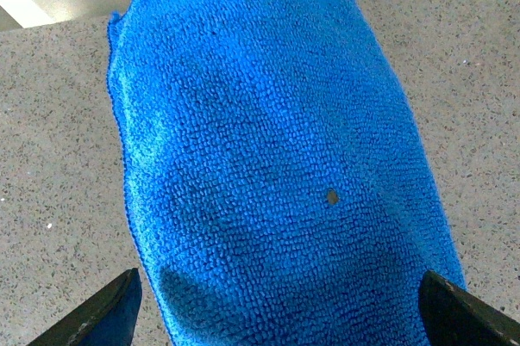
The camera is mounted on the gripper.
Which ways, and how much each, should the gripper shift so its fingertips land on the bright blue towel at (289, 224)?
0.4 centimeters to the right / 1.6 centimeters up / 0.8 centimeters forward
